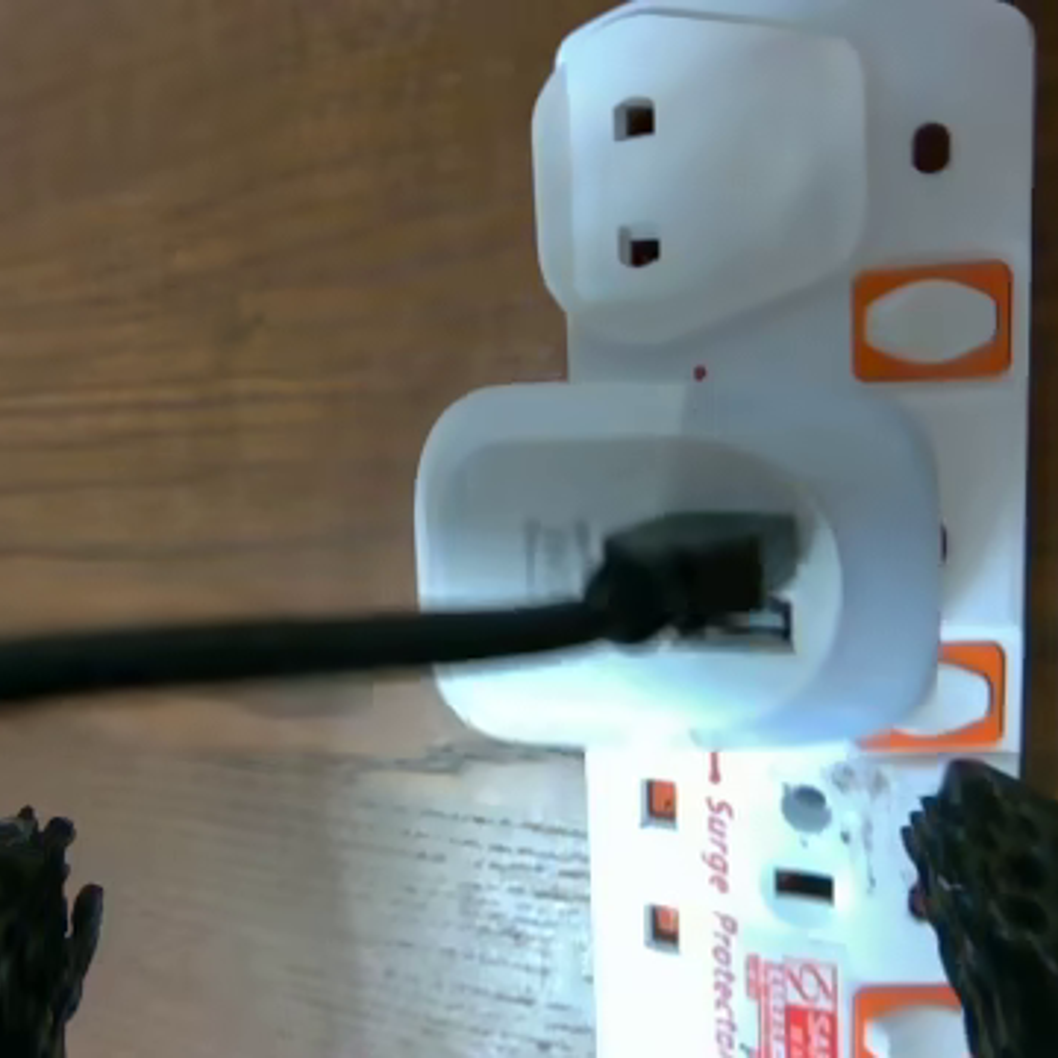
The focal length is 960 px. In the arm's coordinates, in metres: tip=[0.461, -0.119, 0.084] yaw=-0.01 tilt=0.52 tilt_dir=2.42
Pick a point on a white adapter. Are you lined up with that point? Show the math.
White adapter: at (865, 559)
Where the gripper would land: (573, 755)
Error right in the image ≈ 0.036 m
Error up in the image ≈ 0.029 m
Image right, in the arm's axes = (cos(yaw), sin(yaw)) = (cos(-0.01), sin(-0.01)) = (1.000, -0.010)
Image up, in the arm's axes = (-sin(yaw), cos(yaw)) = (0.010, 1.000)
Move = error right · image right + error up · image up = 0.036 · (1.000, -0.010) + 0.029 · (0.010, 1.000) = (0.036, 0.029) m
Goal = tip + move = (0.461, -0.119) + (0.036, 0.029) = (0.497, -0.090) m
Length of the move = √(0.036² + 0.029²) = 0.046 m
Lined up (within 0.02 m)? 0.046 ≥ 0.02, so no
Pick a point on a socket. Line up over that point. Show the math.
Socket: at (818, 177)
Where the gripper would land: (573, 755)
Error right in the image ≈ 0.027 m
Error up in the image ≈ 0.079 m
Image right, in the arm's axes = (cos(yaw), sin(yaw)) = (cos(-0.01), sin(-0.01)) = (1.000, -0.010)
Image up, in the arm's axes = (-sin(yaw), cos(yaw)) = (0.010, 1.000)
Move = error right · image right + error up · image up = 0.027 · (1.000, -0.010) + 0.079 · (0.010, 1.000) = (0.028, 0.079) m
Goal = tip + move = (0.461, -0.119) + (0.028, 0.079) = (0.489, -0.040) m
Length of the move = √(0.028² + 0.079²) = 0.084 m
Lined up before the move (within 0.02 m)? 0.084 ≥ 0.02, so no
